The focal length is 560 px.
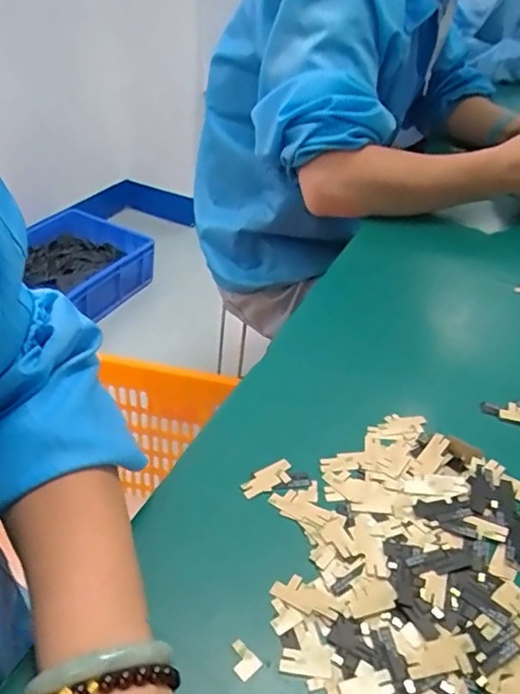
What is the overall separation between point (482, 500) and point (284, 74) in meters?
0.580

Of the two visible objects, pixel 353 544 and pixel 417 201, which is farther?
pixel 417 201

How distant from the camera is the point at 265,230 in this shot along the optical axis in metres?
0.919

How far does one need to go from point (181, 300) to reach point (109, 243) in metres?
0.500

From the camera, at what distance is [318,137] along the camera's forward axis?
670mm

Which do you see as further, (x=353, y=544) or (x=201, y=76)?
(x=201, y=76)

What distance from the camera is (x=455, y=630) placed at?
0.308 meters

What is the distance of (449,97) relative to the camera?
3.415 ft

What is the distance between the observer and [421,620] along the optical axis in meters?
0.308

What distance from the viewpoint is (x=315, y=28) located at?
0.705 meters

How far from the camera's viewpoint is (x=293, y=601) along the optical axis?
1.034 feet

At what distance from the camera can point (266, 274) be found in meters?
0.924

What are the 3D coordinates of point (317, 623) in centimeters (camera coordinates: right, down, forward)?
(3.1, 15.2, 30.7)

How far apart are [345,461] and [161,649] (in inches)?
7.59

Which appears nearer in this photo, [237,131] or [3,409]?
[3,409]

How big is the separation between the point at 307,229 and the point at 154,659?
0.711 m

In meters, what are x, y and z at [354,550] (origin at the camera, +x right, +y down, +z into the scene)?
(0.058, 0.124, 0.340)

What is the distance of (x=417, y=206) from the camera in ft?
2.404

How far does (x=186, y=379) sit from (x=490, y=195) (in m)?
0.552

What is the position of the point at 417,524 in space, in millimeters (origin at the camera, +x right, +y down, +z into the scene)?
(102, 114, 360)

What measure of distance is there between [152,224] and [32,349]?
6.392 feet

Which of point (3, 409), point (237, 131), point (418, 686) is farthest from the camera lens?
point (237, 131)

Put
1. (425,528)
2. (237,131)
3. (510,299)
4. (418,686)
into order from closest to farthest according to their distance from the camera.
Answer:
(418,686)
(425,528)
(510,299)
(237,131)
